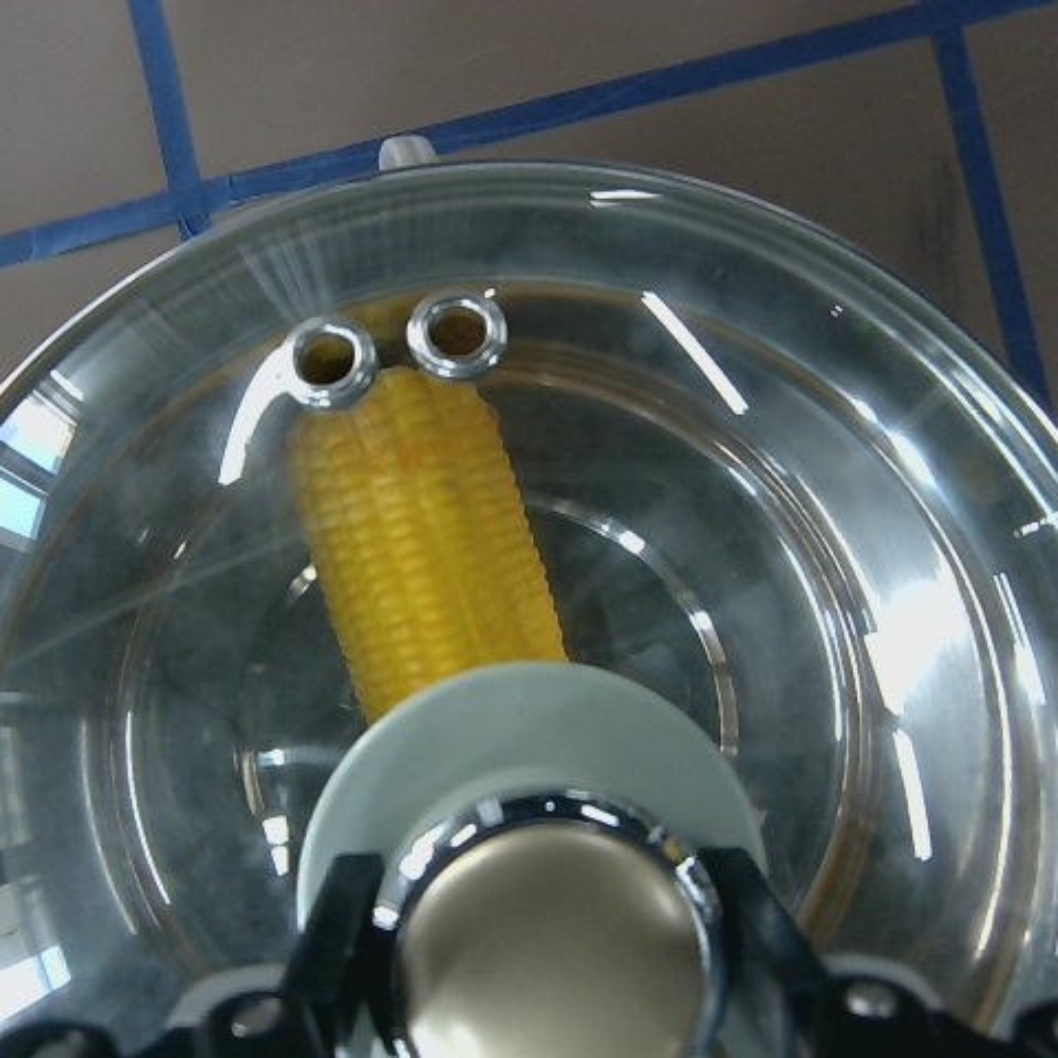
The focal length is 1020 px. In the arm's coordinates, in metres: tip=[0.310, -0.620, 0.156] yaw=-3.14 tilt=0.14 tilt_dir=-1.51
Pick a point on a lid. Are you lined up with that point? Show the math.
Lid: at (807, 523)
Where the gripper would land: (541, 905)
Gap right in the picture ≈ 0.062 m
Gap up in the picture ≈ 0.062 m
Picture right, in the arm's axes = (cos(yaw), sin(yaw)) = (cos(-3.14), sin(-3.14)) = (-1.000, -0.002)
Picture up, in the arm's axes = (-sin(yaw), cos(yaw)) = (0.002, -1.000)
Move = gap right * picture right + gap up * picture up = 0.062 * (-1.000, -0.002) + 0.062 * (0.002, -1.000) = (-0.062, -0.062) m
Target = tip + move = (0.310, -0.620) + (-0.062, -0.062) = (0.248, -0.682) m
Length of the move = sqrt((-0.062)^2 + (-0.062)^2) = 0.088 m
Lined up (within 0.02 m)? 0.088 >= 0.02, so no
